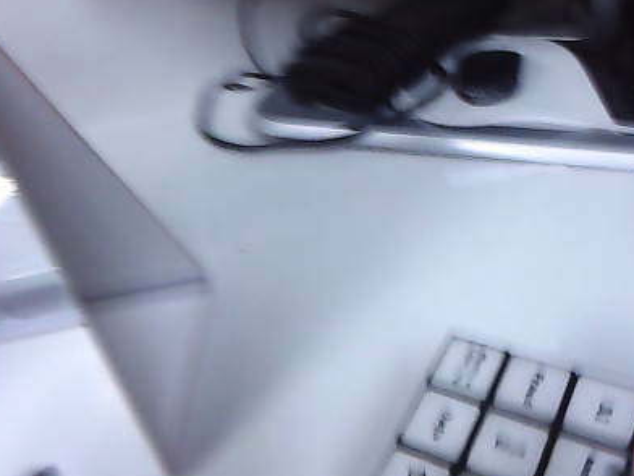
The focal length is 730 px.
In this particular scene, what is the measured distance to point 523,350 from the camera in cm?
27.1

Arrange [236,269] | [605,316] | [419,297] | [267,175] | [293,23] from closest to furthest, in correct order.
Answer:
[605,316]
[419,297]
[236,269]
[267,175]
[293,23]

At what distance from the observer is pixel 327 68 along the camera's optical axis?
0.405 meters

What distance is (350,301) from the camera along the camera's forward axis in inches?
12.33

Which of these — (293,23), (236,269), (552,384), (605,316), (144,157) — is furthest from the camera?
(293,23)

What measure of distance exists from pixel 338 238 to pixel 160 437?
11.5 cm

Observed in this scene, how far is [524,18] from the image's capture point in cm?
45.3

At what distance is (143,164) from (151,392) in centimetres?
17.4

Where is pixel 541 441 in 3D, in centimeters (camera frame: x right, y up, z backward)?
(5.5, -5.0, -18.1)

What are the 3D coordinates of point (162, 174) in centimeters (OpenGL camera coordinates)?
(-8.6, 3.6, -42.4)

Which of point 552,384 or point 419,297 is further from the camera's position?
point 419,297

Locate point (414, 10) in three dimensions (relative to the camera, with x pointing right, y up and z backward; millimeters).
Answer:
(59, 138, -436)

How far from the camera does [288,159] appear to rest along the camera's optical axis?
1.322 feet

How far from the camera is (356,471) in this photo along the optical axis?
25.5 centimetres

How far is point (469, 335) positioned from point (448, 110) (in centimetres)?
15.0

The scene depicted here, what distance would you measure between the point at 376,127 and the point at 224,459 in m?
0.189

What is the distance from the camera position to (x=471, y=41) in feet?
1.429

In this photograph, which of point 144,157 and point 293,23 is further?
point 293,23

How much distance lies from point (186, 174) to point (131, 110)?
0.320ft

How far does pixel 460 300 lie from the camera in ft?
0.975

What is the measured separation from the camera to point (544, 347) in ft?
0.884

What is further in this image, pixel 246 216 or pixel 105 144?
pixel 105 144

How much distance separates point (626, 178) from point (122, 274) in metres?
0.228
